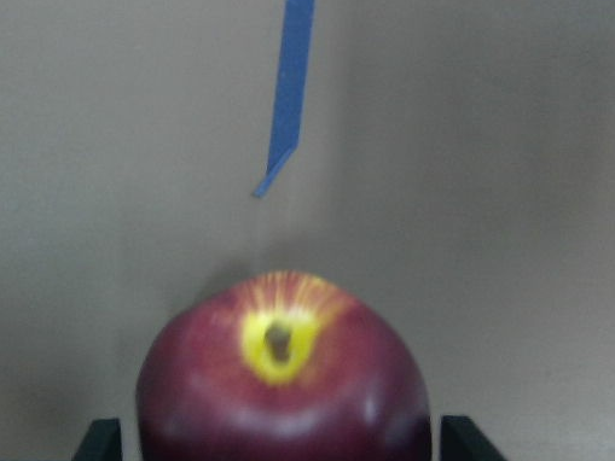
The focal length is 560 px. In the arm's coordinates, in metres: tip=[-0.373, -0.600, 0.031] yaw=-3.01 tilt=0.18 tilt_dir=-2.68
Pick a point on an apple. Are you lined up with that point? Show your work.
Apple: at (283, 408)
Spot straight below the gripper: (277, 433)
Offset right in the picture ≈ -0.002 m
Offset up in the picture ≈ 0.014 m
Picture right, in the arm's axes = (cos(yaw), sin(yaw)) = (cos(-3.01), sin(-3.01)) = (-0.991, -0.131)
Picture up, in the arm's axes = (-sin(yaw), cos(yaw)) = (0.131, -0.991)
Move = offset right · picture right + offset up · picture up = -0.002 · (-0.991, -0.131) + 0.014 · (0.131, -0.991) = (0.004, -0.014) m
Goal = tip + move = (-0.373, -0.600) + (0.004, -0.014) = (-0.369, -0.614) m
Distance to move = √(0.004² + (-0.014)²) = 0.015 m
Lined up (within 0.02 m)? 0.015 < 0.02, so yes
